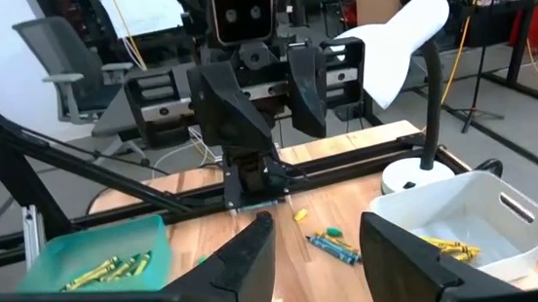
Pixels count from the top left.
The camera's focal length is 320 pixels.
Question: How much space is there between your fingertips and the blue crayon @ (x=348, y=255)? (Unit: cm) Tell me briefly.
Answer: Roughly 37.8 centimeters.

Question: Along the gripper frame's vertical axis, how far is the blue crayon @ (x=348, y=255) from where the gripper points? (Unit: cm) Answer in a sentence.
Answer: Move the gripper 22.4 centimeters down.

